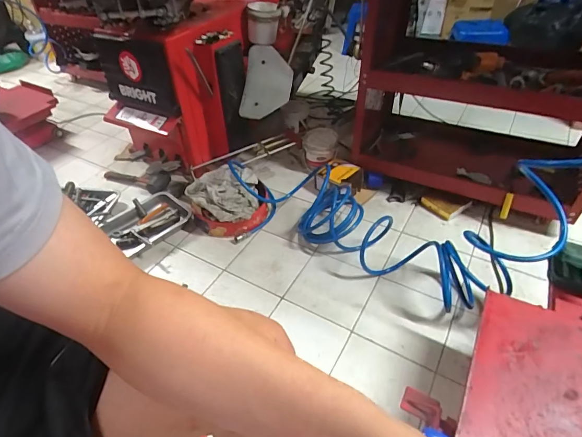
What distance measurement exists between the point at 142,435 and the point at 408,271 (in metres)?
0.842

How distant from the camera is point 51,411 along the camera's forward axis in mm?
283

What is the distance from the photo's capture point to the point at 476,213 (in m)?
1.156

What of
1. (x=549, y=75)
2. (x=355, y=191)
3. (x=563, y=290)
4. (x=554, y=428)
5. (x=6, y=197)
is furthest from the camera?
(x=355, y=191)

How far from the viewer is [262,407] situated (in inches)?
9.38

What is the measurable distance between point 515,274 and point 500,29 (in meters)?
1.053

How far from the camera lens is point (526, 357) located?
0.668 metres

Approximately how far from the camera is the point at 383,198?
3.966ft

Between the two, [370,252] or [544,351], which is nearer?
[544,351]

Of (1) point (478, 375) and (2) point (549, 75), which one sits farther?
(2) point (549, 75)

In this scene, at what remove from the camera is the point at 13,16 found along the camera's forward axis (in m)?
1.932

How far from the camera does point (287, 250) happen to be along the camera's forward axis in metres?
1.094

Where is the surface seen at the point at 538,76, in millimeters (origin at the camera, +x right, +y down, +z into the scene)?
(626, -362, 983)

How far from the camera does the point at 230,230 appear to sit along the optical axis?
3.650 ft

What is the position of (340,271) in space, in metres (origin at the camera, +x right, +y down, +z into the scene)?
(0.136, 0.148, 1.035)

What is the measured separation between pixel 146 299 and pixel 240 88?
101.3 cm

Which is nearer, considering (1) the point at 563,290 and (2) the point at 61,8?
(1) the point at 563,290

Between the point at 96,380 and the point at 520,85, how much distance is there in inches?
41.60

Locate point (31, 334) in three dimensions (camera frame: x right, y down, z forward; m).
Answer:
(-0.262, 0.118, 0.344)

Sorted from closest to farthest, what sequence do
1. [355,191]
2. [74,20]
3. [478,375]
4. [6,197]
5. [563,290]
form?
[6,197], [478,375], [563,290], [355,191], [74,20]

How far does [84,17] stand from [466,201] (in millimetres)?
1748

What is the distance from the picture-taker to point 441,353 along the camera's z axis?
2.794 ft

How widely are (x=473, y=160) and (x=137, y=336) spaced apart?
4.198ft
